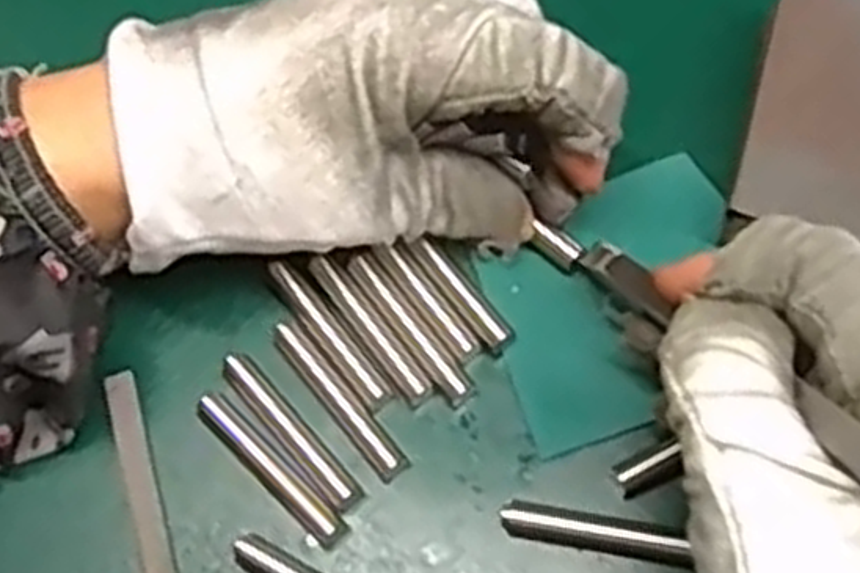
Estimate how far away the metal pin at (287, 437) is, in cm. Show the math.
Edge pixels: (225, 357), (354, 504)
True size ≈ 4.8 cm
Size in the image = √((354 − 225)² + (504 − 357)²) = 196 px
Focal length ≈ 1180 px
Distance from the camera = focal length × true size / size in the image = 1180 × 4.8 / 196 = 28.9 cm
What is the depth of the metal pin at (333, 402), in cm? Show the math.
Edge pixels: (278, 324), (397, 474)
True size ≈ 4.8 cm
Size in the image = √((397 − 278)² + (474 − 324)²) = 191 px
Distance from the camera = focal length × true size / size in the image = 1180 × 4.8 / 191 = 29.7 cm
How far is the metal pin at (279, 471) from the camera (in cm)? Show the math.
Edge pixels: (200, 398), (339, 539)
True size ≈ 4.8 cm
Size in the image = √((339 − 200)² + (539 − 398)²) = 198 px
Distance from the camera = focal length × true size / size in the image = 1180 × 4.8 / 198 = 28.6 cm
